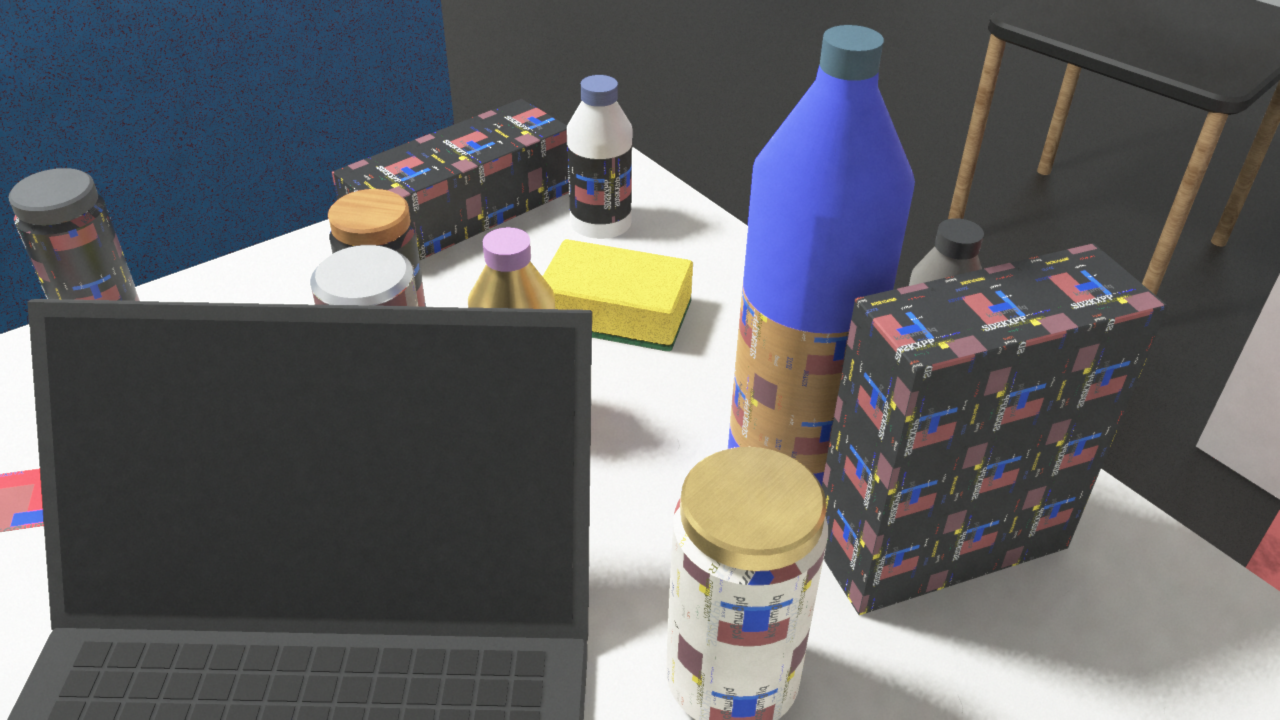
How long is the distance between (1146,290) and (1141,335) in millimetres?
24

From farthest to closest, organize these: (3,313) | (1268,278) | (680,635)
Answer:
1. (1268,278)
2. (3,313)
3. (680,635)

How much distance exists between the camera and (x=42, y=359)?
608 mm

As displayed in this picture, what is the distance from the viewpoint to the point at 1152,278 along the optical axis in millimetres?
1882

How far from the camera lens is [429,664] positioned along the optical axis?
2.024ft

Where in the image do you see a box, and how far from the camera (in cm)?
(978, 419), 57.7 cm

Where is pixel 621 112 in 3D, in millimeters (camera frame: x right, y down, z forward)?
(-15, -205, 907)

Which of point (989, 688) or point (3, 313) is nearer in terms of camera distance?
point (989, 688)

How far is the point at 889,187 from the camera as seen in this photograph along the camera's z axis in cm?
57.3

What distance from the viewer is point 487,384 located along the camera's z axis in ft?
1.994

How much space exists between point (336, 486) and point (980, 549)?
0.382 meters

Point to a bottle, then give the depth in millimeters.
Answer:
(600,162), 910 millimeters

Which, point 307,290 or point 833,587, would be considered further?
point 307,290

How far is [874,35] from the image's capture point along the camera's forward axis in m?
0.553

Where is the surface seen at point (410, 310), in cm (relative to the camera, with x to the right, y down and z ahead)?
(-12.6, -2.7, 60.2)

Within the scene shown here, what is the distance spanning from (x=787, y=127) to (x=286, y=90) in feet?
2.809

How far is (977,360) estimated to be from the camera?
54.4 cm

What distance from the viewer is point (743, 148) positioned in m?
2.433

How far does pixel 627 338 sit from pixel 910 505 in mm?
306
